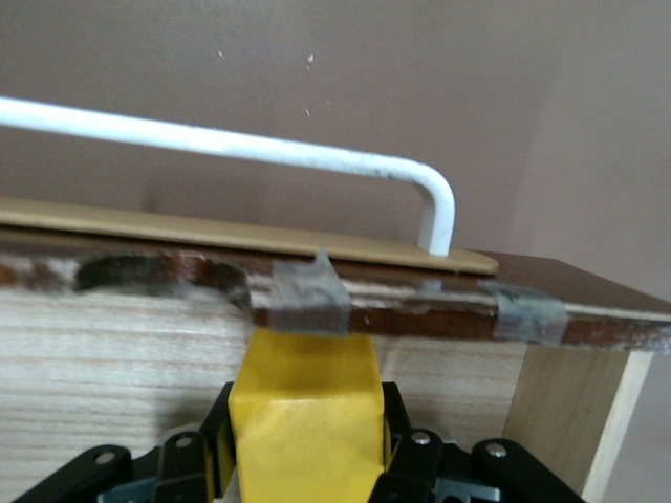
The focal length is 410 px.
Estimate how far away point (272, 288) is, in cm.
9.8
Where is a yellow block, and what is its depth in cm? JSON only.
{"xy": [307, 405], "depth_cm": 11.9}
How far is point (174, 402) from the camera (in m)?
0.173
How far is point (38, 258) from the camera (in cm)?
8.7
